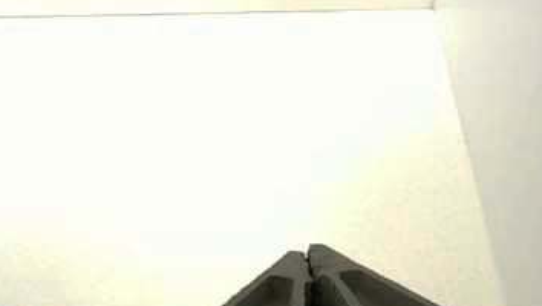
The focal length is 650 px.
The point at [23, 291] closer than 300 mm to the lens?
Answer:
No.
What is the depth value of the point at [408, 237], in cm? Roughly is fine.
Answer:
55 cm, roughly.
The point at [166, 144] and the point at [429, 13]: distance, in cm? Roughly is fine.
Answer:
~36 cm
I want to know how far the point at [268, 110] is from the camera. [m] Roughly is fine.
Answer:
0.65 m or so.
